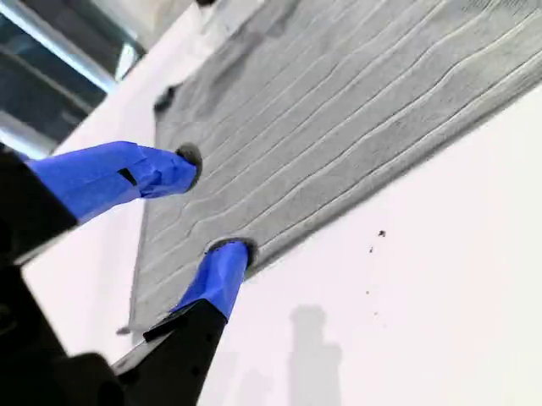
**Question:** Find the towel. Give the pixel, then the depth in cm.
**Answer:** column 356, row 110, 20.7 centimetres

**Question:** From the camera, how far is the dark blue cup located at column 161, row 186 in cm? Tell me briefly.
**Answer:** This image doesn't seem to have a dark blue cup in it.

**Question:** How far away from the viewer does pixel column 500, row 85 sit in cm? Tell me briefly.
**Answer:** Approximately 16.2 centimetres.

